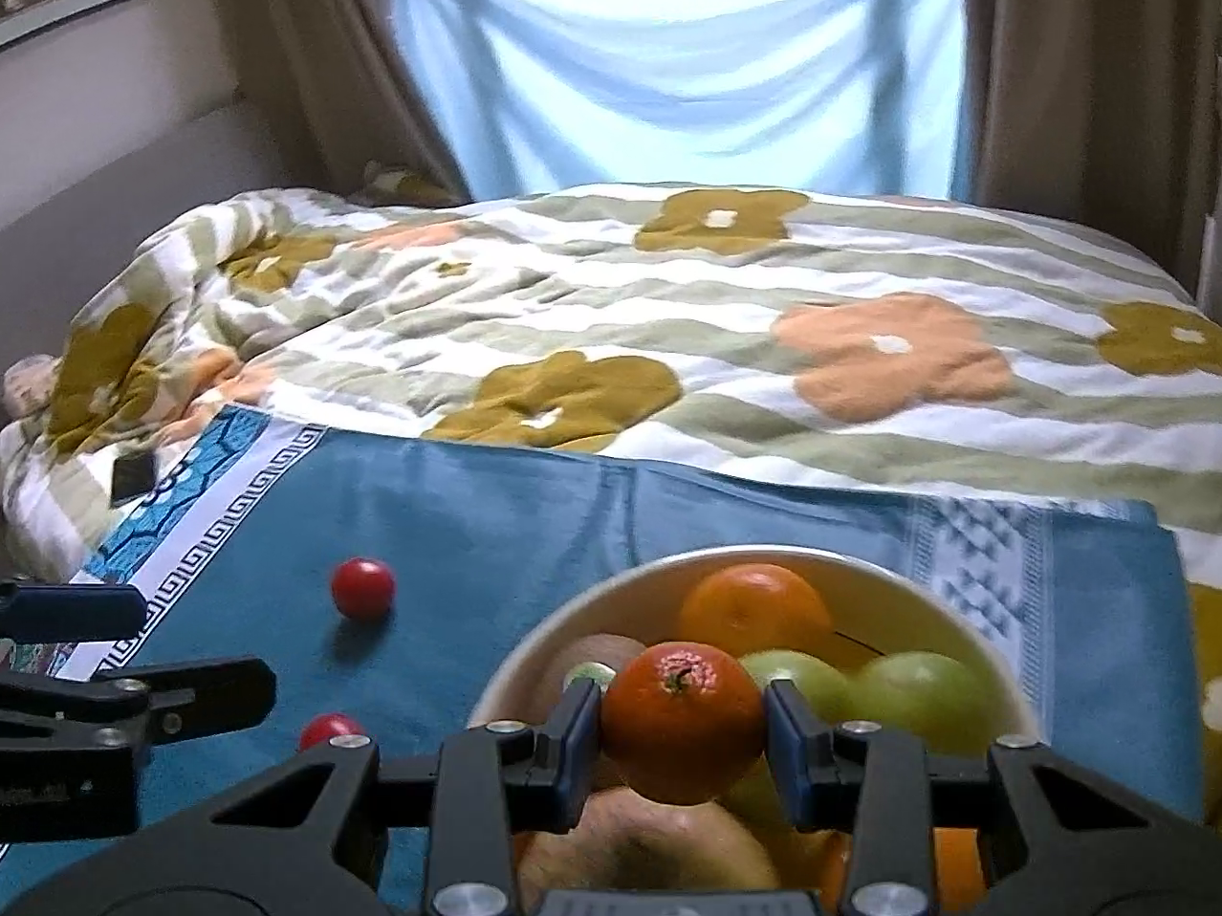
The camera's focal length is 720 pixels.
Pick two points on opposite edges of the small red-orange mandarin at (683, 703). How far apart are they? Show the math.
True size ≈ 3.2 cm
Edge pixels: (683, 642), (683, 805)
Apparent size = 805 - 642 = 163 px
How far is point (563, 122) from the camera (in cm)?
147.3
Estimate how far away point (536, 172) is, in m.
1.579
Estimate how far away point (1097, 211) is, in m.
1.112
